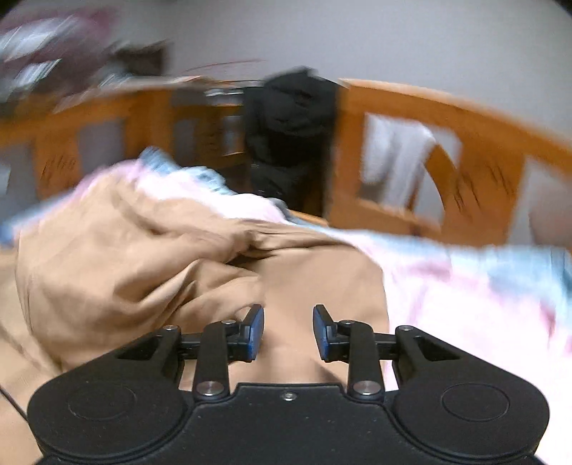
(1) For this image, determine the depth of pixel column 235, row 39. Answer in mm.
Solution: Approximately 2074 mm
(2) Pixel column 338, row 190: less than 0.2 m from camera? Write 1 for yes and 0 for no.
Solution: 0
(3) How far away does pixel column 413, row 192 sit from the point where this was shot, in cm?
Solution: Approximately 77.0 cm
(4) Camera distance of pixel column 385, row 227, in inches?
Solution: Approximately 16.8 in
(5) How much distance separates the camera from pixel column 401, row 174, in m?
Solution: Approximately 0.764 m
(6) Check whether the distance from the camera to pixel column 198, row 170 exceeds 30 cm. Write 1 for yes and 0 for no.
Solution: 1
